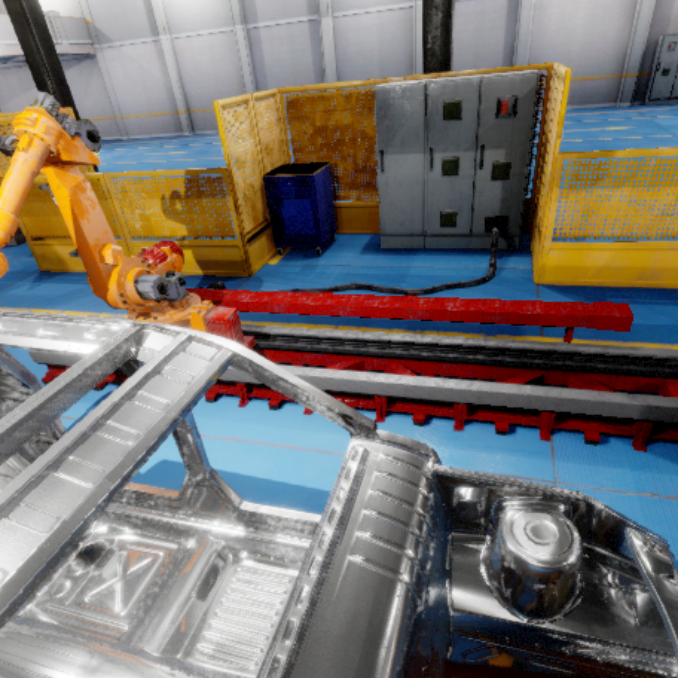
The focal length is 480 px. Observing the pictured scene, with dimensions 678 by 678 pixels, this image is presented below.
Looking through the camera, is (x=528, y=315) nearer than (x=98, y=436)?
No

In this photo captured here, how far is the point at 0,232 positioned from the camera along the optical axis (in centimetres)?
301

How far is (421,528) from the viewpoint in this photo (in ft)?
5.07

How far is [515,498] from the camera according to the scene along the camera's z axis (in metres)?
1.77

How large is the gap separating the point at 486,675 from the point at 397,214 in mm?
6489

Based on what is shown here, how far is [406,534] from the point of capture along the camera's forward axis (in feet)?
4.87

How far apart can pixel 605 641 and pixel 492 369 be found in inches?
108

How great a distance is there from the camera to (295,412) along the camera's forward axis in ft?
13.8

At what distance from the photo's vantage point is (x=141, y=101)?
84.8 ft

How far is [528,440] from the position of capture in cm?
360

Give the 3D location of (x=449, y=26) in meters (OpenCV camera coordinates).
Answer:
(1.65, -4.58, 7.59)

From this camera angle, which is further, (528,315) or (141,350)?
(528,315)

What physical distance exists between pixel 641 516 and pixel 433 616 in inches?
83.0

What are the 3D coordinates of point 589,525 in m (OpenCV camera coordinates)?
(0.99, 0.74, 1.79)

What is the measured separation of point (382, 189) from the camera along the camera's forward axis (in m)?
7.35

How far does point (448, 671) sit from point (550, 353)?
292 cm

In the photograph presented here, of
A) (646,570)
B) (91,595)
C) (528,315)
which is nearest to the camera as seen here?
(646,570)

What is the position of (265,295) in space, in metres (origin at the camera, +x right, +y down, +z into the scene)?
(-0.76, -0.43, 5.01)

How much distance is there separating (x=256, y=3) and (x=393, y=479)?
25.6 metres

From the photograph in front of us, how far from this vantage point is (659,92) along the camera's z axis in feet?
62.4

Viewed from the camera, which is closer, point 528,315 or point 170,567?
point 170,567

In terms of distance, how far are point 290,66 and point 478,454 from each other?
77.6ft

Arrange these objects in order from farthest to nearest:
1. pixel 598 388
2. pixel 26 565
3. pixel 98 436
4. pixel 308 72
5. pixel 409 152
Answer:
1. pixel 308 72
2. pixel 409 152
3. pixel 598 388
4. pixel 98 436
5. pixel 26 565
